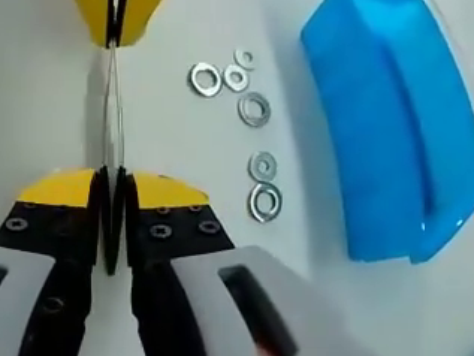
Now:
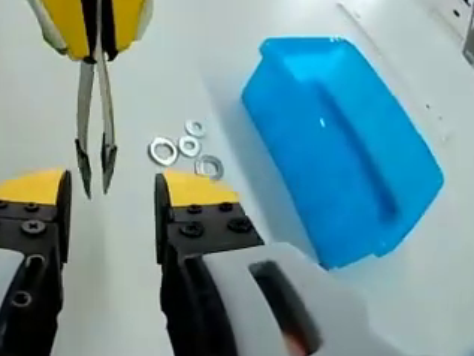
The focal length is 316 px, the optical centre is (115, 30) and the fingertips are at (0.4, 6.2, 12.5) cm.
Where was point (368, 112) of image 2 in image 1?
[429, 88]
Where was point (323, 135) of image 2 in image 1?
[380, 101]
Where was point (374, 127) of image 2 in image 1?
[432, 108]
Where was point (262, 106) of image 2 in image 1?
[322, 51]
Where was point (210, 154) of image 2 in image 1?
[257, 92]
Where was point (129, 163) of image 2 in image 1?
[164, 89]
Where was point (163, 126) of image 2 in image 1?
[209, 54]
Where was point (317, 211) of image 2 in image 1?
[361, 187]
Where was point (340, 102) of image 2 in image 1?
[402, 67]
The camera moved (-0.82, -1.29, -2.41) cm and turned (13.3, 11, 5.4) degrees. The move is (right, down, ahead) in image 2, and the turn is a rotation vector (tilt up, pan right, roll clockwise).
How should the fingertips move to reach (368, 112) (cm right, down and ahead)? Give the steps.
In image 1: (429, 88)
Lens distortion: too large to triangulate
Estimated depth ≈ 19.9 cm
Right of the camera ≈ 21.7 cm
Down from the camera ≈ 7.1 cm
From the fingertips = (right, down, depth) − fingertips = (21.7, 7.1, 19.9) − (0.4, 6.2, 12.5) = (21.3, 0.9, 7.4) cm
Between the fingers? no
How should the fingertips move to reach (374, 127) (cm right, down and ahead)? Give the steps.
In image 1: (432, 108)
Lens distortion: too large to triangulate
Estimated depth ≈ 19.0 cm
Right of the camera ≈ 21.9 cm
Down from the camera ≈ 8.2 cm
From the fingertips = (right, down, depth) − fingertips = (21.9, 8.2, 19.0) − (0.4, 6.2, 12.5) = (21.5, 2.0, 6.5) cm
Between the fingers? no
